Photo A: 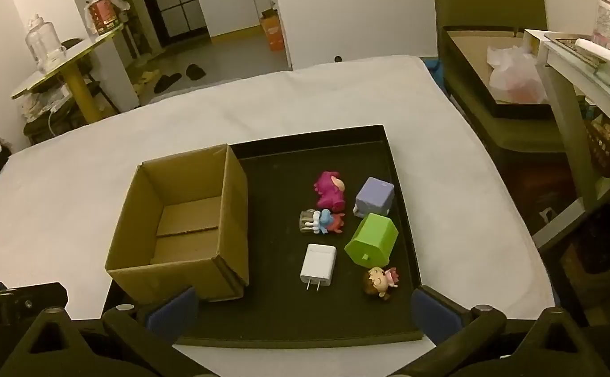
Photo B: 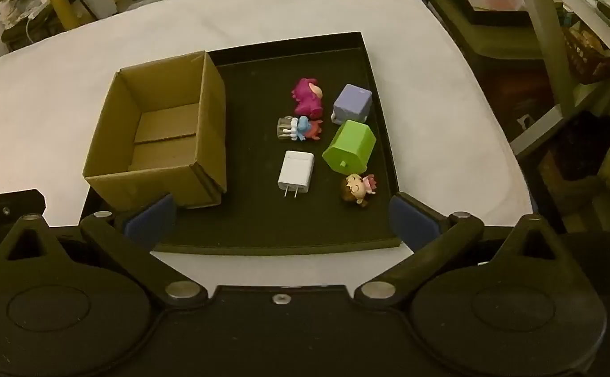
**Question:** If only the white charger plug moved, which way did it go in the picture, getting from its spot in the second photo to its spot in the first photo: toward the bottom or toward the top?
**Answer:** Toward the bottom.

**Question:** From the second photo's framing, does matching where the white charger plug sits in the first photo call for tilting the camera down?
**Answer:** No.

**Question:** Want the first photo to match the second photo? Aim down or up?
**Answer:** Down.

